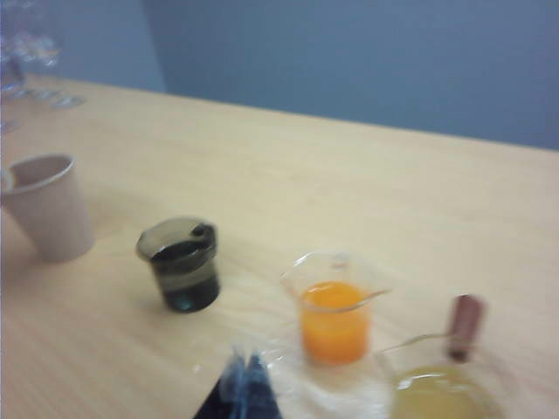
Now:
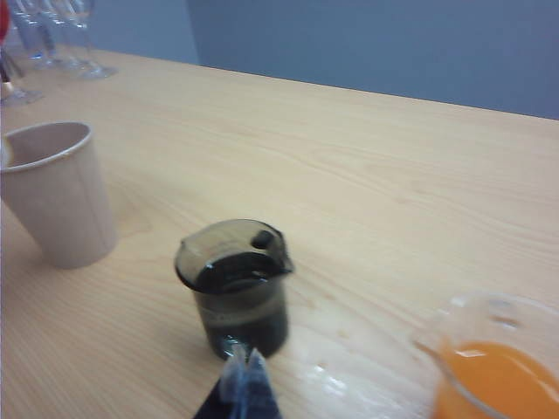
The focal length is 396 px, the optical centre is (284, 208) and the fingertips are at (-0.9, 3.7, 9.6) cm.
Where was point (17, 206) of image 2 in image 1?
[20, 218]
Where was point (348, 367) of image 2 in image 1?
[256, 308]
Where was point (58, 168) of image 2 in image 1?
[50, 189]
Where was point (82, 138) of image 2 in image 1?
[67, 165]
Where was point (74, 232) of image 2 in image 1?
[62, 235]
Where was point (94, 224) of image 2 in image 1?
[77, 229]
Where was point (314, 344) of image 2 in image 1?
[236, 297]
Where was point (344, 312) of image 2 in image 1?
[258, 276]
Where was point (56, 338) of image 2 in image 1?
[54, 306]
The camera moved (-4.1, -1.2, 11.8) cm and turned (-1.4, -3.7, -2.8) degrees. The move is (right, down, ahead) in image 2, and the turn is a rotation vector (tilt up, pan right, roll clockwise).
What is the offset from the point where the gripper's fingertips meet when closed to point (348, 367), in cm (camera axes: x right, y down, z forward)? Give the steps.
Same point in image 1: (256, 308)
Lens distortion: small
Without the rotation = (256, 308) rotated by (1.4, 3.7, 2.8) degrees = (277, 297)
Parallax in x = 277 - 348 = -71 px
Pixels from centre = 277 - 284 = -7 px
Depth = (focal length * move right - pixels from centre * move ahead) / parallax = (396 * (-4.1) - (-7) * 11.8) / (-71) = (-1623.6 - (-82.6)) / (-71) = -1541 / (-71) = 21.7 cm
Right of the camera = (x - centre x) * depth / focal length = (348 - 284) * 21.7 / 396 = 3.5 cm
Down from the camera = (y - centre y) * depth / focal length = (367 - 208) * 21.7 / 396 = 8.7 cm
Offset = (right, down, depth) - fingertips = (3.5, 8.7, 21.7) - (-0.9, 3.7, 9.6) = (4.4, 5.0, 12.1) cm
Between the fingers? no
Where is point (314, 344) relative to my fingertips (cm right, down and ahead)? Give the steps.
Same point in image 1: (236, 297)
Lens distortion: small
Without the rotation = (236, 297) rotated by (1.4, 3.7, 2.8) degrees = (258, 285)
Parallax in y = 285 - 344 = -59 px
Pixels from centre = 285 - 208 = 77 px
Depth = (focal length * move down - pixels from centre * move ahead) / parallax = (396 * (-1.2) - 77 * 11.8) / (-59) = (-475.2 - 908.6) / (-59) = -1383.8 / (-59) = 23.5 cm
Right of the camera = (x - centre x) * depth / focal length = (314 - 284) * 23.5 / 396 = 1.8 cm
Down from the camera = (y - centre y) * depth / focal length = (344 - 208) * 23.5 / 396 = 8.1 cm
Offset = (right, down, depth) - fingertips = (1.8, 8.1, 23.5) - (-0.9, 3.7, 9.6) = (2.7, 4.4, 13.9) cm
Between the fingers? no
